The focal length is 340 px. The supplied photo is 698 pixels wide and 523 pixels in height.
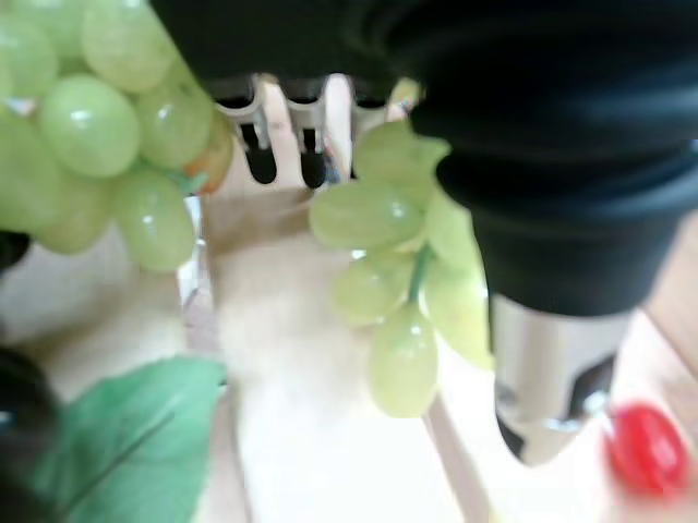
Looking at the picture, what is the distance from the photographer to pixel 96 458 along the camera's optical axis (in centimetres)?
11.2

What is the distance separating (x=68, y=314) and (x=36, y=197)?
67 millimetres

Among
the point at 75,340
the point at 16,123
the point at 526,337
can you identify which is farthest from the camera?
the point at 75,340

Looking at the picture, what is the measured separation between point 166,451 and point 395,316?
9.2 cm

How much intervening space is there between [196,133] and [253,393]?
102 mm

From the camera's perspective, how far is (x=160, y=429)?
4.75 inches

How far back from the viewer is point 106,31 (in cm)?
9.3

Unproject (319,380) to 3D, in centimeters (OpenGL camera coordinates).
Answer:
(-1.6, -4.2, -14.4)

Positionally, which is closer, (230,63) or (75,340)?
(230,63)

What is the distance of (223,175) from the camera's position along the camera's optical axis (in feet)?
0.501

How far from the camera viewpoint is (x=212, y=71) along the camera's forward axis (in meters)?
0.071

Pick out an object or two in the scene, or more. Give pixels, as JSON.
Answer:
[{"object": "grapes", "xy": [130, 143]}]

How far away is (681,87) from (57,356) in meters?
0.191

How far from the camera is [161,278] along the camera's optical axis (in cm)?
15.4

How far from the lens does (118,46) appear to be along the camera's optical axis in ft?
0.310

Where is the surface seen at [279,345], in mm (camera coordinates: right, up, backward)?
(-34, -29, -150)

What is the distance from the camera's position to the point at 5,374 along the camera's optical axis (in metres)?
0.108
